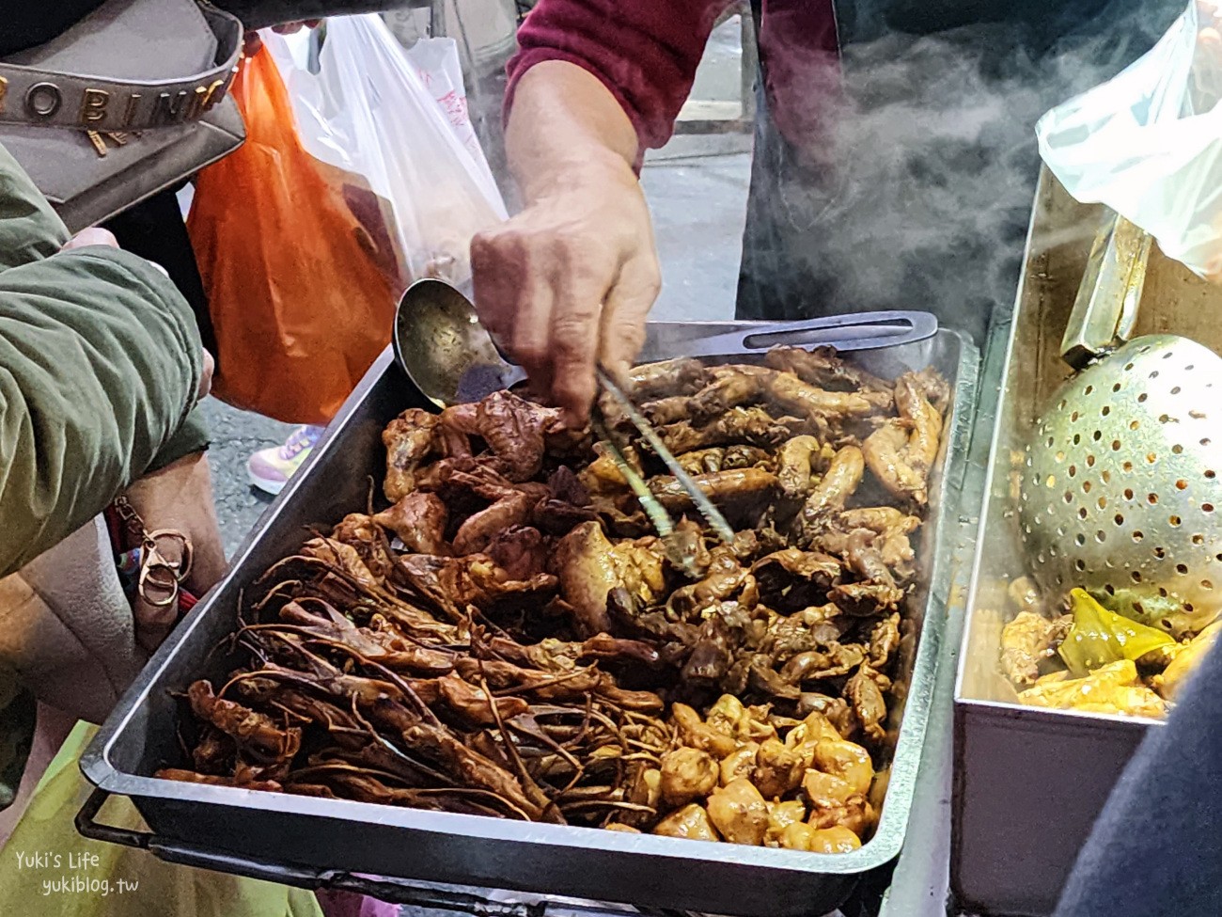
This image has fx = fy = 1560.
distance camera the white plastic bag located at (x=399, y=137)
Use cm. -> 126.1 centimeters
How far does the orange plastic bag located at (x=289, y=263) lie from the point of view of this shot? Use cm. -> 123.6 centimeters
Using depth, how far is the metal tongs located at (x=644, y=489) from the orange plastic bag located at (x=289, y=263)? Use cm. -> 45.0 centimeters
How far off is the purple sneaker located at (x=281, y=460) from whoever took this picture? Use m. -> 1.547 meters
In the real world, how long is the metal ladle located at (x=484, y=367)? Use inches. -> 14.0 inches
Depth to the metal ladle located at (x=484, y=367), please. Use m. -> 1.036 meters
